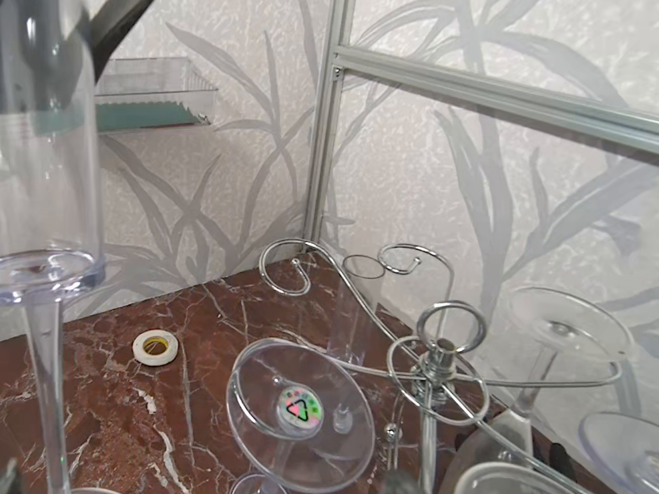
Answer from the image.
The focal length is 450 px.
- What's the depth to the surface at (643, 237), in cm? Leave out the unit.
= 64
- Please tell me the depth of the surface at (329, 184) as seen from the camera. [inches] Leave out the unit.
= 40
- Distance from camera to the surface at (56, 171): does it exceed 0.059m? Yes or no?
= yes
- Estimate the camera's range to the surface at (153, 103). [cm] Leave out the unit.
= 68
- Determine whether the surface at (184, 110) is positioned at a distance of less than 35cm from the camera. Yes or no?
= no
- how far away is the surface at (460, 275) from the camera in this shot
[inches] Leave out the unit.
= 33
